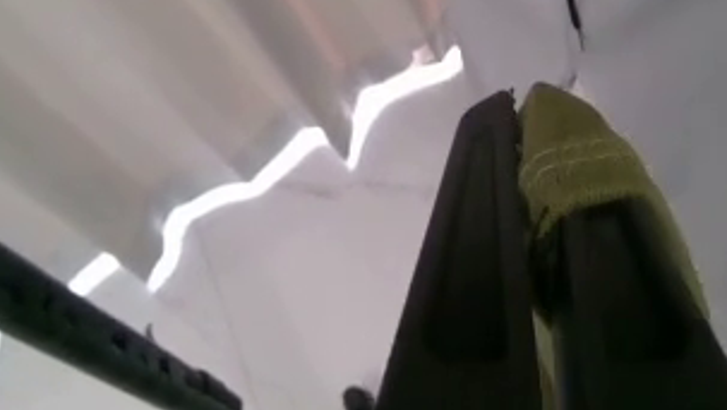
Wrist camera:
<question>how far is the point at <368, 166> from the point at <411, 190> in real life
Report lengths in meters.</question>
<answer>Around 0.11 metres, point to point.</answer>
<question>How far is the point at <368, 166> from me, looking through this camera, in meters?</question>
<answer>I'd estimate 1.41 metres.</answer>
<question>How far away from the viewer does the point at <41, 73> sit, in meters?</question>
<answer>1.17 metres or so.</answer>
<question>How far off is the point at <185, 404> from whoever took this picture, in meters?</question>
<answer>I'd estimate 0.65 metres.</answer>
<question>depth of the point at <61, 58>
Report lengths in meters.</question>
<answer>Estimated at 1.16 metres.</answer>
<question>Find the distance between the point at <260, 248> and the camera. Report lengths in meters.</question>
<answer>Its depth is about 1.42 metres.</answer>
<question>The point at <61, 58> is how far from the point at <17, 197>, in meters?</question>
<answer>Roughly 0.24 metres in a straight line.</answer>
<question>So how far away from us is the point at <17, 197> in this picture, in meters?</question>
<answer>It's about 1.27 metres away.</answer>
